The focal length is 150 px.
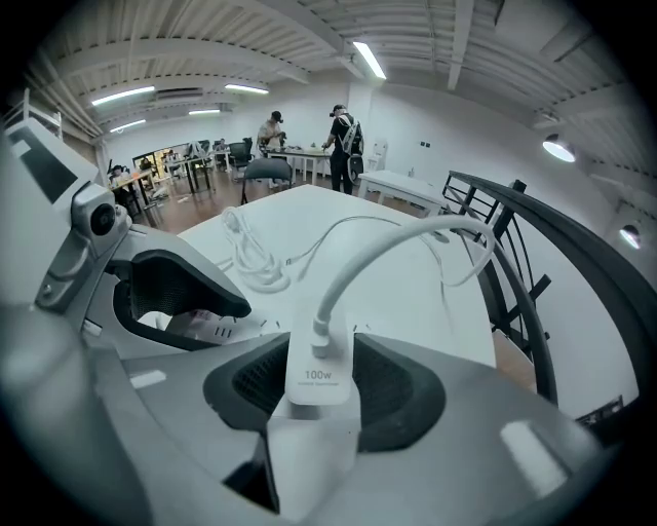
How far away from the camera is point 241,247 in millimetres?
232

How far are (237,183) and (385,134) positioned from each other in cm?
368.3

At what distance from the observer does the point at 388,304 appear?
0.615 ft

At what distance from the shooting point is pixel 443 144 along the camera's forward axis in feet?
7.138

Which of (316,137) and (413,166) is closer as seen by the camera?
(413,166)

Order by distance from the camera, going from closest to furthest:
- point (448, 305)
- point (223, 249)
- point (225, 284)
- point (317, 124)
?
1. point (225, 284)
2. point (448, 305)
3. point (223, 249)
4. point (317, 124)

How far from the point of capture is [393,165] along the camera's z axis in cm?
296.7

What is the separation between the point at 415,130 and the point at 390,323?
385.9 centimetres

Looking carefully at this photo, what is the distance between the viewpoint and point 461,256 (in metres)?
0.302

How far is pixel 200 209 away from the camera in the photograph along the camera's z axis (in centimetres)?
223.4

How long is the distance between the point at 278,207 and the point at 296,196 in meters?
0.102

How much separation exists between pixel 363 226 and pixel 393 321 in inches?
9.28

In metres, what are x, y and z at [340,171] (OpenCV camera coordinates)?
(0.188, -1.214, 1.954)

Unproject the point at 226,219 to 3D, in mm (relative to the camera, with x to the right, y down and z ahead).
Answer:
(-202, -81, 275)

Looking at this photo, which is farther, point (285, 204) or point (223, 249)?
point (285, 204)

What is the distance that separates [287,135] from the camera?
3.508m

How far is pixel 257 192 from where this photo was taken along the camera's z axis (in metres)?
2.817

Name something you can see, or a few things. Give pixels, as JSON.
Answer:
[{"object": "charger", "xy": [313, 375]}]
